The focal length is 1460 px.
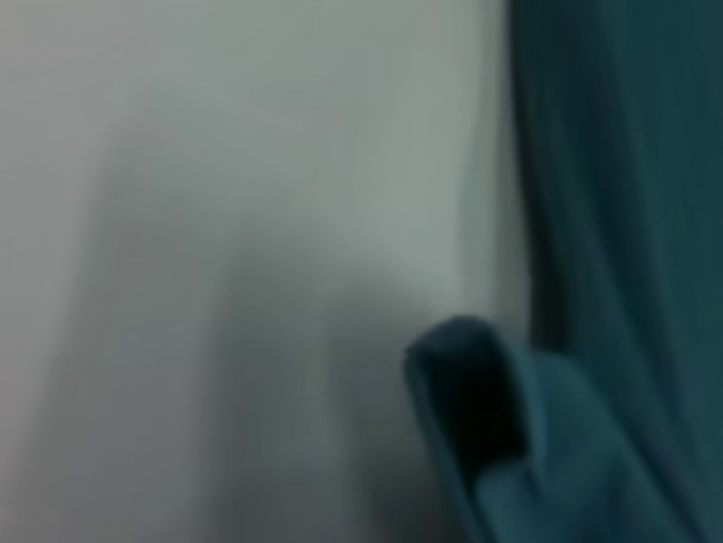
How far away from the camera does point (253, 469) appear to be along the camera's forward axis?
20.7 centimetres

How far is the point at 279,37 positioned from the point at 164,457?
0.229ft

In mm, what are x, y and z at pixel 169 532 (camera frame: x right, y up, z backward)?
(-24, -33, -193)

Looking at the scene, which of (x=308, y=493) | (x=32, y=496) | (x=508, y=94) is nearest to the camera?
(x=32, y=496)

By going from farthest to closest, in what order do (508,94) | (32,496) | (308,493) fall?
(508,94) → (308,493) → (32,496)

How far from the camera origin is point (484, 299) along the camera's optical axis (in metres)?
0.26

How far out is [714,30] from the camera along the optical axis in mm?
359

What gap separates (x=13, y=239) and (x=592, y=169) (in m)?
0.13

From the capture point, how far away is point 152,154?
20.1cm

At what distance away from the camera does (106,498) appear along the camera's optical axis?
0.609 ft

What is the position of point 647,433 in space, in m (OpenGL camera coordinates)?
(0.053, -0.030, -0.273)

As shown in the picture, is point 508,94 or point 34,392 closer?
point 34,392

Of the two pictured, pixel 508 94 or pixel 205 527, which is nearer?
pixel 205 527

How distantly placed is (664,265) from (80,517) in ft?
0.47

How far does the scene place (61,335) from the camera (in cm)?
18.4

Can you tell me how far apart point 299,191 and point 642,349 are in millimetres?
84

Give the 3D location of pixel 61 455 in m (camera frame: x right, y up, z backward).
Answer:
(-0.036, -0.022, -0.181)

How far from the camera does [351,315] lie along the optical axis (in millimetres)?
230

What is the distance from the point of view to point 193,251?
0.20 metres

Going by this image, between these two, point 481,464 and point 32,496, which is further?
point 481,464

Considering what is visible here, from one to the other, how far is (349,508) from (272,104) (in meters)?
0.06

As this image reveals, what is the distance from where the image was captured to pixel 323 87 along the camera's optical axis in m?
0.23

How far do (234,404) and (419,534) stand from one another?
1.74 inches
